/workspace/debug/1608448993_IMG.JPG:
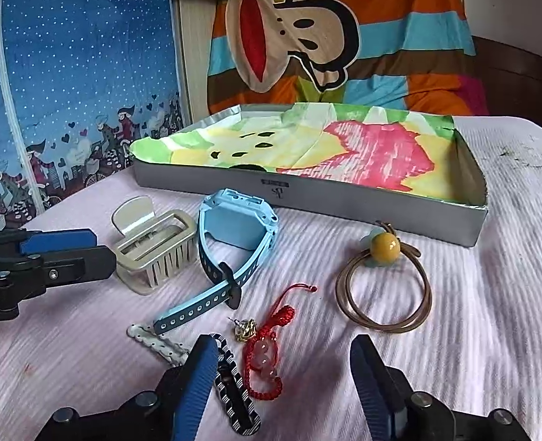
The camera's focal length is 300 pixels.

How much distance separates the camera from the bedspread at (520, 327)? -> From where the picture was taken, the bedspread at (520, 327) is about 10.5 cm away.
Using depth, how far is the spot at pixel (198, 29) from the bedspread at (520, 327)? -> Taking depth into account, the spot at pixel (198, 29) and the bedspread at (520, 327) are 156.2 cm apart.
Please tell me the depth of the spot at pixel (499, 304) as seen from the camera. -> Looking through the camera, the spot at pixel (499, 304) is about 12.4 cm away.
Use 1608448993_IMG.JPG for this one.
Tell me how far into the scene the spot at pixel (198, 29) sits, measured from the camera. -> The estimated depth of the spot at pixel (198, 29) from the camera is 120.7 cm.
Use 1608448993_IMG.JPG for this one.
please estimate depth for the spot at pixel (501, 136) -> From the lens, the spot at pixel (501, 136) is about 32.1 cm away.
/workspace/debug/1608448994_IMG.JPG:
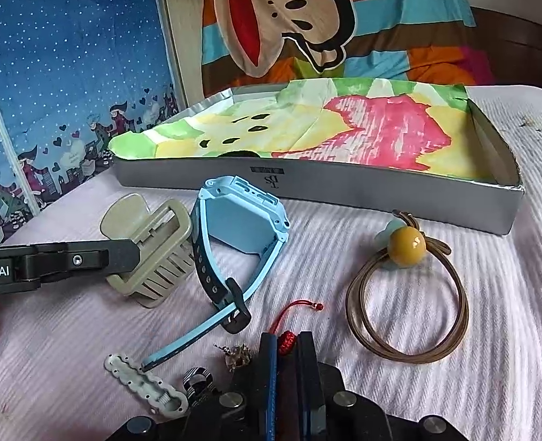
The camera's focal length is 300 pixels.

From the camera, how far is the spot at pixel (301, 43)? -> Along the camera's viewing axis, the spot at pixel (301, 43) is 115.5 cm out.
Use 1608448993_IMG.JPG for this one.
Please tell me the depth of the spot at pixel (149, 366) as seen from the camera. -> The camera is separated from the spot at pixel (149, 366) by 12.9 cm.
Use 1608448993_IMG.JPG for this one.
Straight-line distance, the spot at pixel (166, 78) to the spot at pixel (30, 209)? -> distance from the spot at pixel (166, 78) to the spot at pixel (30, 209) is roughly 72.1 cm
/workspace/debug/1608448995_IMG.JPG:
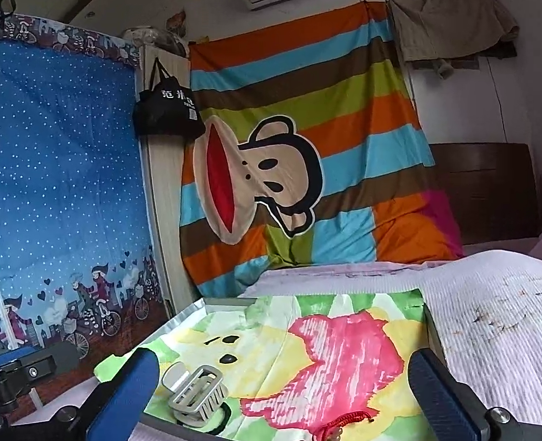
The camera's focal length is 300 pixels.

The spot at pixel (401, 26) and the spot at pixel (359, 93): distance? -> The spot at pixel (359, 93) lies at a distance from the spot at pixel (401, 26) of about 53.6 cm.
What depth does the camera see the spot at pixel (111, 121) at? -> Looking through the camera, the spot at pixel (111, 121) is about 104.9 cm away.
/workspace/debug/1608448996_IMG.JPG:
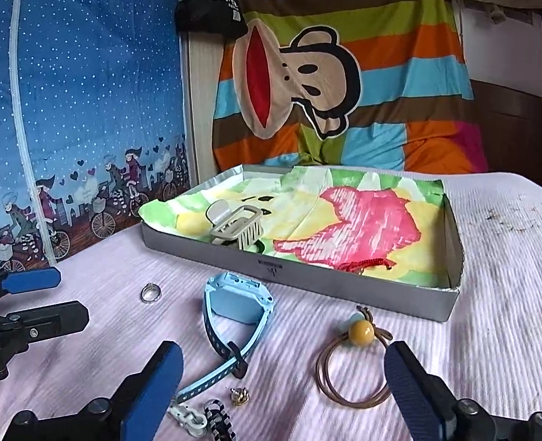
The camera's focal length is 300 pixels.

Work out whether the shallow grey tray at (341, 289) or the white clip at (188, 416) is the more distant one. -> In terms of distance to the camera, between the shallow grey tray at (341, 289) and the white clip at (188, 416) the larger belongs to the shallow grey tray.
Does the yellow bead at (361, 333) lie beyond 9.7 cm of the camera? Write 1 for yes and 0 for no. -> 1
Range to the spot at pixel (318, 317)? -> The z-distance from the camera to the spot at pixel (318, 317) is 21.9 cm.
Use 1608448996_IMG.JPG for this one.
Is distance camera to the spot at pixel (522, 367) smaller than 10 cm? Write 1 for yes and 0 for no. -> 0
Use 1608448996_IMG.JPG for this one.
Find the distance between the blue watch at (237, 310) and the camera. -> Relative to the camera, the blue watch at (237, 310) sits at a depth of 22.4 cm.
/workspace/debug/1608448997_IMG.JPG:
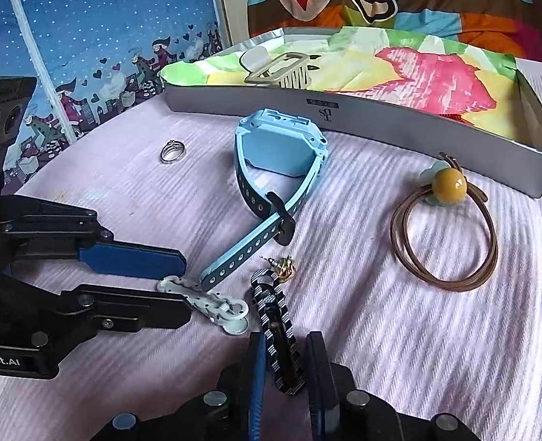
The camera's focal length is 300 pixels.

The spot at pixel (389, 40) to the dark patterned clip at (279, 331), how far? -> The Euclidean distance from the spot at pixel (389, 40) to the dark patterned clip at (279, 331) measures 38.4 cm.
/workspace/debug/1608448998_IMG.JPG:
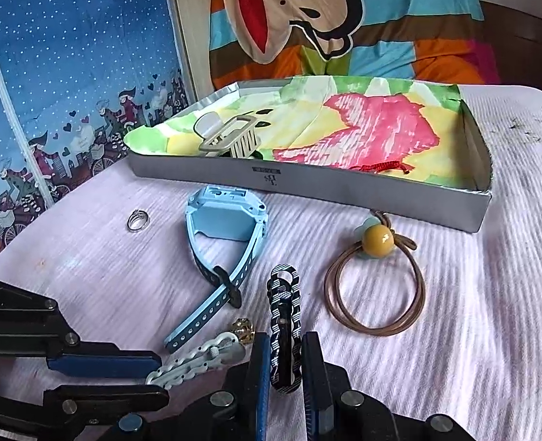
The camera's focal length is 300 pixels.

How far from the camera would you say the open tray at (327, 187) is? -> The z-distance from the camera to the open tray at (327, 187) is 20.8 cm.
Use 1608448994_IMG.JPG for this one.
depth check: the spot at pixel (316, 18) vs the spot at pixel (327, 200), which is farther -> Checking the spot at pixel (316, 18) against the spot at pixel (327, 200), the farther from the camera turns out to be the spot at pixel (316, 18).
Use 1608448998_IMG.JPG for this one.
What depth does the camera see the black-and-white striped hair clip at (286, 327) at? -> The black-and-white striped hair clip at (286, 327) lies at roughly 11.6 cm from the camera.
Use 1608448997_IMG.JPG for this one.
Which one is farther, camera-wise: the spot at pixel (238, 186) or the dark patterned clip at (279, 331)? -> Of the spot at pixel (238, 186) and the dark patterned clip at (279, 331), the more remote from the camera is the spot at pixel (238, 186).
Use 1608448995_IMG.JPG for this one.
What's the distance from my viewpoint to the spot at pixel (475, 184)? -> The distance from the camera to the spot at pixel (475, 184) is 127.9 cm.
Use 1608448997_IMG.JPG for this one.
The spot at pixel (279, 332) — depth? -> Looking through the camera, the spot at pixel (279, 332) is about 11.2 cm away.
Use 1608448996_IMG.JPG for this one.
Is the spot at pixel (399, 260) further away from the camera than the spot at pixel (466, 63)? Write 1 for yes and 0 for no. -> 0
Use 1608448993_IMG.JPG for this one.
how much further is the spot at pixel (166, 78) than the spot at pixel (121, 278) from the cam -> The spot at pixel (166, 78) is more remote from the camera than the spot at pixel (121, 278) by 88.3 cm.
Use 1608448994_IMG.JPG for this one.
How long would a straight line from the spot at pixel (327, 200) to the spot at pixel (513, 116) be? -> Measured in 3D, the distance from the spot at pixel (327, 200) to the spot at pixel (513, 116) is 29.5 cm.
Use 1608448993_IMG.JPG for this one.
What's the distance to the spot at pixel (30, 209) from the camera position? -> The spot at pixel (30, 209) has a depth from the camera of 64.6 cm.
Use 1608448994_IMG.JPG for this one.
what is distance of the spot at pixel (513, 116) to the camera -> Seen from the camera, the spot at pixel (513, 116) lies at a depth of 25.6 cm.
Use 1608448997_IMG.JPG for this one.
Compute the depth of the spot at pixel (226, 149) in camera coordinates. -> The spot at pixel (226, 149) has a depth from the camera of 20.8 cm.
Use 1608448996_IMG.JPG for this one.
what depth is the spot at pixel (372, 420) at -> From the lens, the spot at pixel (372, 420) is about 13.3 cm away.
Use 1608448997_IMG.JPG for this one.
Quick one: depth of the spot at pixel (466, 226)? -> The estimated depth of the spot at pixel (466, 226) from the camera is 12.0 cm.
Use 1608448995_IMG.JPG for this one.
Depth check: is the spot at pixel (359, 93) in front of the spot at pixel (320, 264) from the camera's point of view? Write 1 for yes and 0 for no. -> 0
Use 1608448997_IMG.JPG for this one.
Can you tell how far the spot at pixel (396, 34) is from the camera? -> The estimated depth of the spot at pixel (396, 34) from the camera is 31.2 cm.
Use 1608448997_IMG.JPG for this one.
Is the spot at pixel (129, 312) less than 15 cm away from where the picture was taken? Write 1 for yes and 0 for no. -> 1
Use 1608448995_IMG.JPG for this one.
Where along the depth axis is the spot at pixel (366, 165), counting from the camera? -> The camera is separated from the spot at pixel (366, 165) by 134.8 cm.
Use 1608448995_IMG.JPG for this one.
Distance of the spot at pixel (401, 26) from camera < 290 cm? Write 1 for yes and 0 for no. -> 1
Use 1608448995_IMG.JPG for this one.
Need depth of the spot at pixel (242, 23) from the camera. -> Relative to the camera, the spot at pixel (242, 23) sits at a depth of 179.7 cm.
